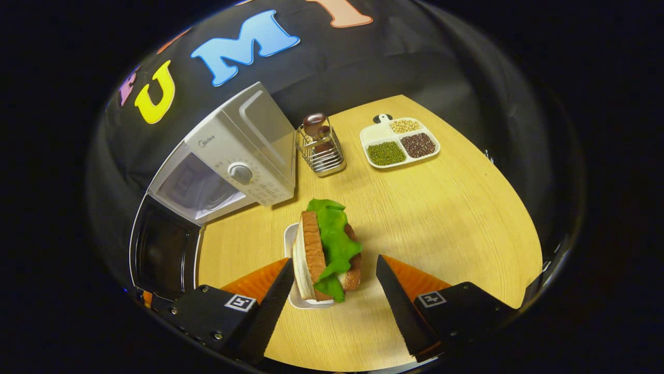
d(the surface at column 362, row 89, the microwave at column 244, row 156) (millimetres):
464
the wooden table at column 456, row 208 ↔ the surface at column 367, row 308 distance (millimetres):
227
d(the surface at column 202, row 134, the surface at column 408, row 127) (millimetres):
406
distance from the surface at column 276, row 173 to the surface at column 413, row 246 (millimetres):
278
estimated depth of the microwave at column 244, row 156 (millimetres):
233
